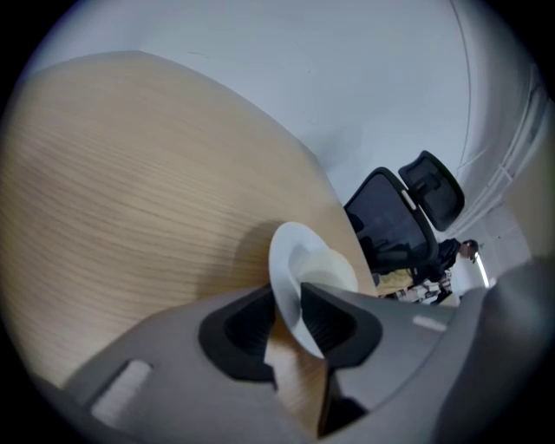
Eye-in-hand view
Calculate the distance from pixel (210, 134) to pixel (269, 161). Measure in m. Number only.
0.108

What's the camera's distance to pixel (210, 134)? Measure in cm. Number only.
14.8

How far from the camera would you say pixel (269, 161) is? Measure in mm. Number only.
224

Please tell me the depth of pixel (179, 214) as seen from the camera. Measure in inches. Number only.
3.3

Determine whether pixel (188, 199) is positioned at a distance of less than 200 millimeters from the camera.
Yes.

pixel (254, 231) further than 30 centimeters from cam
No.

